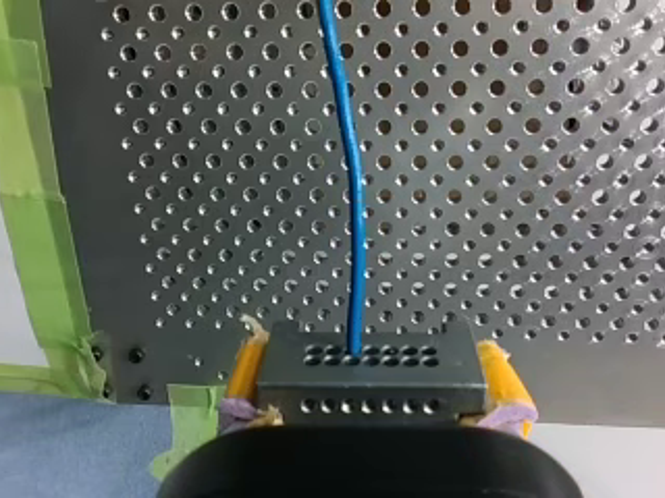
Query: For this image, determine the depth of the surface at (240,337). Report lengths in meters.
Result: 0.417 m.
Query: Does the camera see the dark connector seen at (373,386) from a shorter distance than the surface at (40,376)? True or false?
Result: True.
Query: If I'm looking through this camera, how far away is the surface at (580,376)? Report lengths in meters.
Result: 0.390 m.
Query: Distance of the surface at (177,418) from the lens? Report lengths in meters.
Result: 0.452 m.
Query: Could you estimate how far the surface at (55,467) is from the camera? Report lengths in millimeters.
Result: 528 mm.
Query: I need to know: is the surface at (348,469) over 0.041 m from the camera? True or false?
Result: True.
